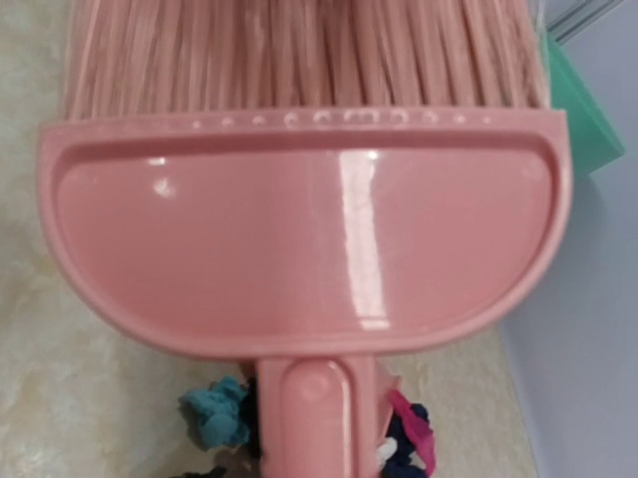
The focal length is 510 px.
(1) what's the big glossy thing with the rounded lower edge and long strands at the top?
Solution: It looks like the head of a broom.
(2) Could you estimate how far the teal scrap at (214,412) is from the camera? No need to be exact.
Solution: 0.30m.
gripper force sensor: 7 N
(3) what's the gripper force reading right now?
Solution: The gripper force reads 7 N.
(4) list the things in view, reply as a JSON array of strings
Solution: ["pink broom head with bristles", "crumpled teal scrap", "magenta scrap", "dark scraps", "green object", "beige mottled floor", "pale wall"]
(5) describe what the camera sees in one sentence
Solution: A pink plastic broom head with pink bristles fills most of the view, with a beige mottled floor, some crumpled colored scraps, a green object and a pale wall behind it.
